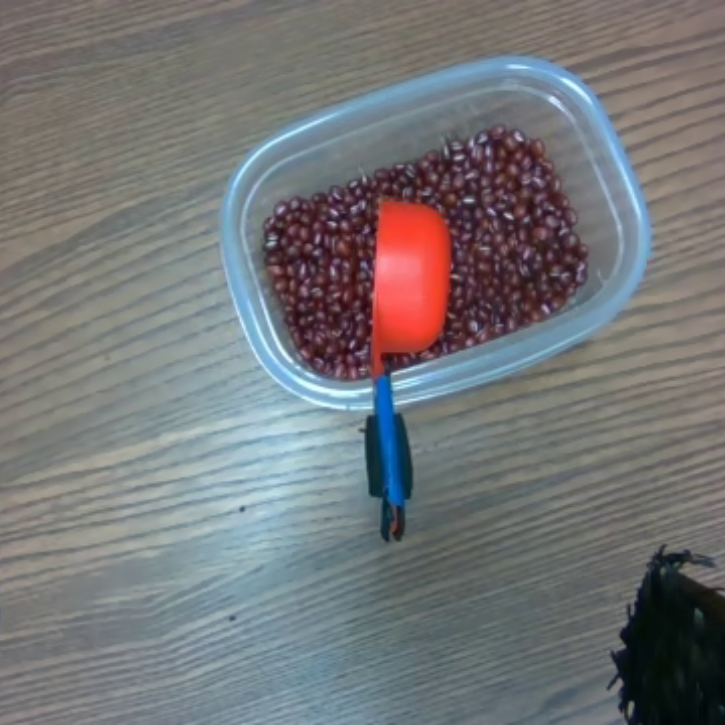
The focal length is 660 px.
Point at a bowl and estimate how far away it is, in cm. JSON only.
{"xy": [522, 93], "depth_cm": 26.6}
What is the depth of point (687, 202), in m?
0.319
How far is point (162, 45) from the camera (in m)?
0.349
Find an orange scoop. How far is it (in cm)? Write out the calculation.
Location: (411, 254)
Opposite edges: (408, 351), (415, 204)
Apparent span = √((415 - 408)² + (351 - 204)²) = 147 px
True span ≈ 5.8 cm
Distance = focal length · true span / apparent span = 660 · 5.8 / 147 = 26.0 cm
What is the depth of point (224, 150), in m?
0.339
